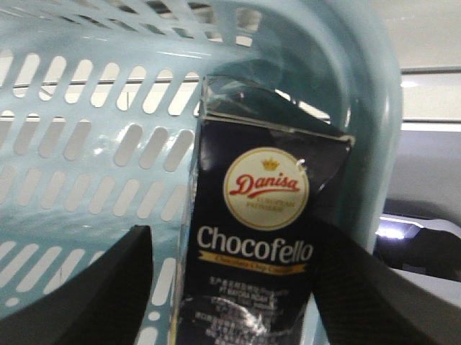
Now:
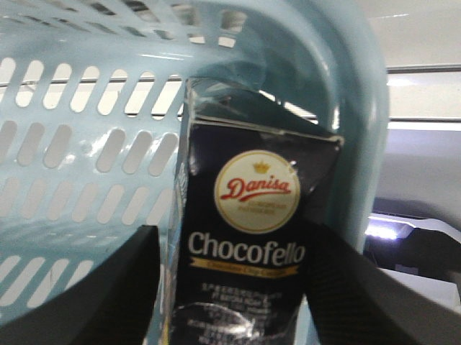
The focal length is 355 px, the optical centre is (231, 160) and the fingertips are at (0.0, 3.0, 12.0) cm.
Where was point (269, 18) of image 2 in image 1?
[285, 17]
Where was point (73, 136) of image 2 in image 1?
[92, 130]
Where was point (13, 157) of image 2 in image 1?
[34, 148]
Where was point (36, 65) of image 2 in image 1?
[59, 60]
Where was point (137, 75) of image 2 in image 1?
[156, 72]
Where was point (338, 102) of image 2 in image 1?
[350, 102]
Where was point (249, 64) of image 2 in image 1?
[266, 63]
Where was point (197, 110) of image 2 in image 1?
[209, 106]
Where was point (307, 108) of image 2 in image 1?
[321, 108]
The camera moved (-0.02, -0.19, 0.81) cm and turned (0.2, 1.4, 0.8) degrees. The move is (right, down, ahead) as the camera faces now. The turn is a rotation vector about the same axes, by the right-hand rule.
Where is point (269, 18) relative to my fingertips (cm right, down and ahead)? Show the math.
Match in image 1: (285, 17)
Lens distortion: small
Corrected for the turn = (285, 17) rotated by (-0.2, -1.4, -0.8) degrees = (274, 18)
Disparity in x = 274 - 269 = 5 px, too small to triangulate
Depth by eye ≈ 11.3 cm
Right of the camera = (x - centre x) * depth / focal length = (269 - 231) * 11.3 / 355 = 1.2 cm
Down from the camera = (y - centre y) * depth / focal length = (18 - 160) * 11.3 / 355 = -4.5 cm
From the fingertips = (right, down, depth) - fingertips = (1.2, -4.5, 11.3) - (0.0, 3.0, 12.0) = (1.2, -7.5, -0.7) cm
Is that point where the fingertips would close? no
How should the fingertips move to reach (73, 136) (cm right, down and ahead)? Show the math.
Match in image 1: (92, 130)
Lens distortion: small
Corrected for the turn = (92, 130) rotated by (-0.2, -1.4, -0.8) degrees = (82, 133)
Disparity in x = 82 - 73 = 9 px, too small to triangulate
Depth by eye ≈ 23.0 cm
Right of the camera = (x - centre x) * depth / focal length = (73 - 231) * 23.0 / 355 = -10.2 cm
Down from the camera = (y - centre y) * depth / focal length = (136 - 160) * 23.0 / 355 = -1.6 cm
From the fingertips = (right, down, depth) - fingertips = (-10.2, -1.6, 23.0) - (0.0, 3.0, 12.0) = (-10.2, -4.6, 11.0) cm
Is that point where the fingertips would close? no
